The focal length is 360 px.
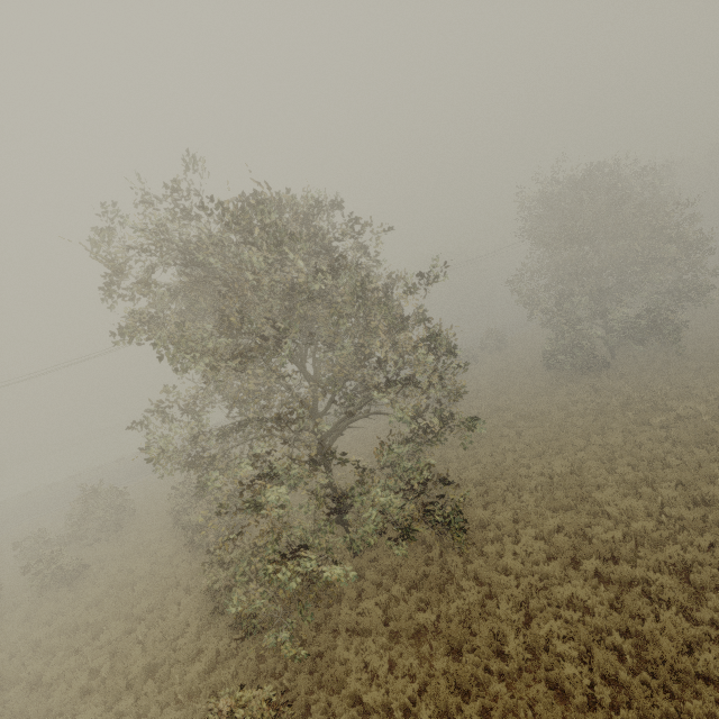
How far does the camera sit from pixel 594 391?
72.8ft

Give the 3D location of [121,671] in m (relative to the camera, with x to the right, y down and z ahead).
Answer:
(-7.74, 10.15, 11.70)

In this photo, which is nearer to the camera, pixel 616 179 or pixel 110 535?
pixel 110 535

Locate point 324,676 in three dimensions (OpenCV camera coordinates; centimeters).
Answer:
(-94, 845, 957)

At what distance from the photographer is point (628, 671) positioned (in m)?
8.28

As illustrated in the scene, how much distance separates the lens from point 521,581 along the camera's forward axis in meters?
10.7

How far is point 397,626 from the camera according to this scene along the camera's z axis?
10.6 m

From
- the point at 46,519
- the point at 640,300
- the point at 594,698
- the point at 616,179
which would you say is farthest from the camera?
the point at 640,300

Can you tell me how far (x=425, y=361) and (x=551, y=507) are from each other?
26.7 feet

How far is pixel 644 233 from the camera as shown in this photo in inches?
928

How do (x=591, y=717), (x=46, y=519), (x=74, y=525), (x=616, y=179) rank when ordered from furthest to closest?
(x=46, y=519) > (x=616, y=179) > (x=74, y=525) > (x=591, y=717)

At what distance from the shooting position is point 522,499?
14.6 metres

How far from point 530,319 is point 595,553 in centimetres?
2323

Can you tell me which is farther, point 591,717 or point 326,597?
point 326,597

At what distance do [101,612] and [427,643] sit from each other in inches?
541

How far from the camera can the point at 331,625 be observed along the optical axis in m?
11.5

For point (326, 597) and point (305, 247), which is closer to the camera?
point (305, 247)

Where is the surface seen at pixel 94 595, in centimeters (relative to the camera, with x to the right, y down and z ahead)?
(-1188, 1062, 1614)

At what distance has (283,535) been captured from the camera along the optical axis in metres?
10.6

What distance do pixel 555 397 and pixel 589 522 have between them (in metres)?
12.3

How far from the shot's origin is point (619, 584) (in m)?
10.4
